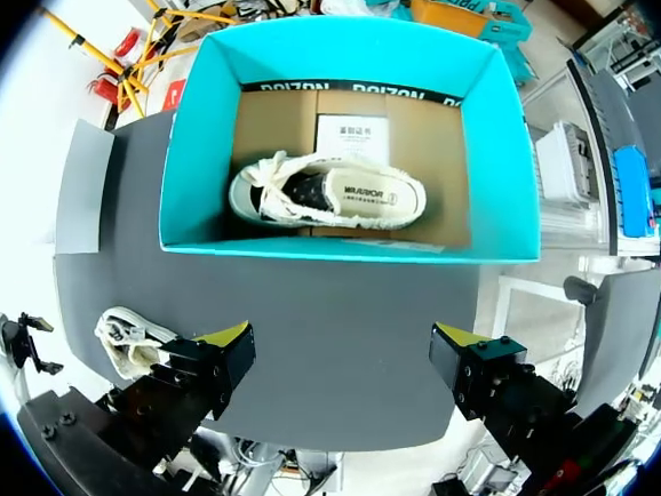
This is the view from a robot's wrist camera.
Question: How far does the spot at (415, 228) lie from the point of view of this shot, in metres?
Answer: 0.337

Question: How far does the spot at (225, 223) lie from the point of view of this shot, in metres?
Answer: 0.351

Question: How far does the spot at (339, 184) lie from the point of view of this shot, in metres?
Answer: 0.292

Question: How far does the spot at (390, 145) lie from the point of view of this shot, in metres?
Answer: 0.339

